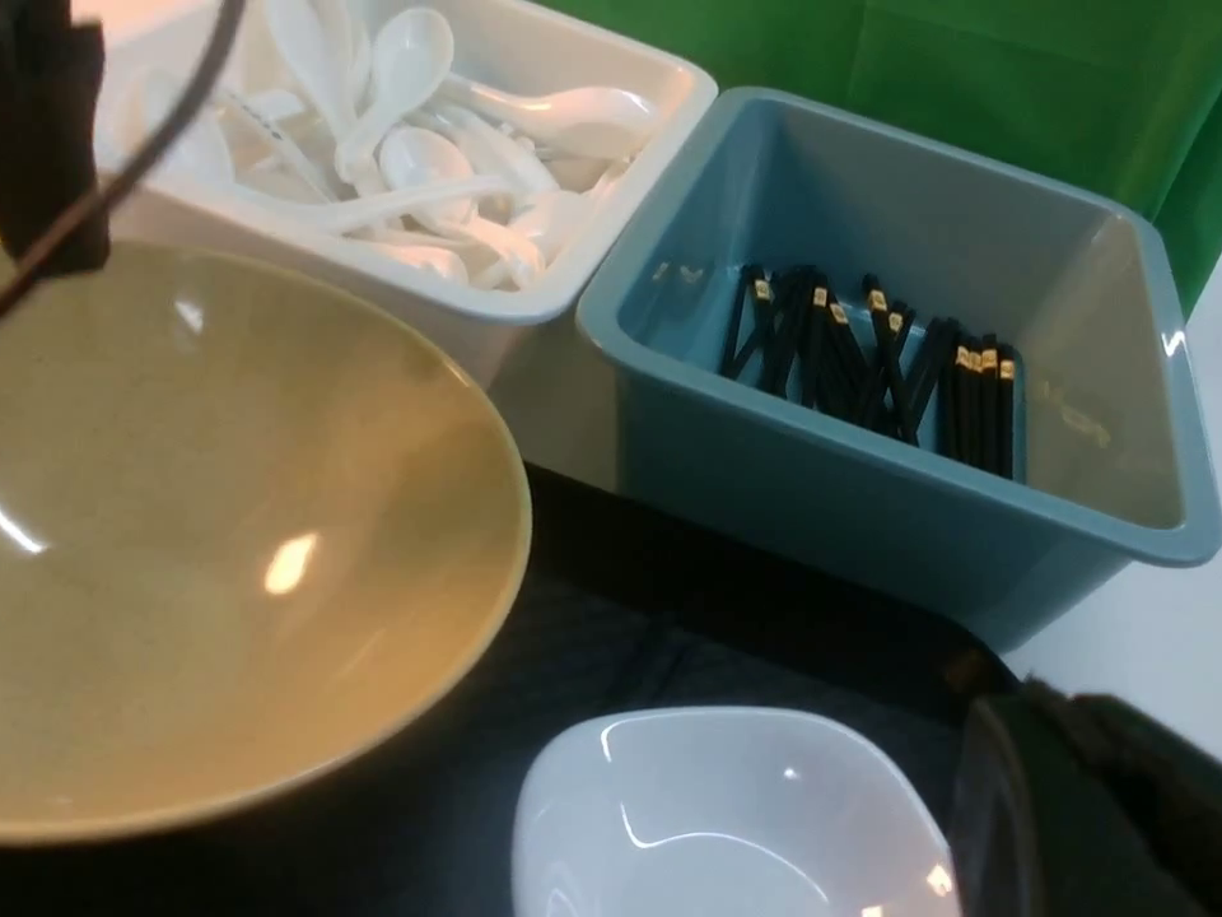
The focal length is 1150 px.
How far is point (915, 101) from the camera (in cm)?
57.4
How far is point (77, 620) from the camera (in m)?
0.365
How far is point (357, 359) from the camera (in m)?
0.382
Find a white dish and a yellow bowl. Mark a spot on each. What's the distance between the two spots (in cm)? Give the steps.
White dish: pixel (700, 810), depth ≈ 34.4 cm
Yellow bowl: pixel (158, 524), depth ≈ 38.5 cm
Gap across the image ≈ 19.6 cm
Depth gap = 38.5 − 34.4 = 4.1 cm
Distance = √(gap across the image² + depth gap²) = √(19.6² + 4.1²) = 20.0 cm
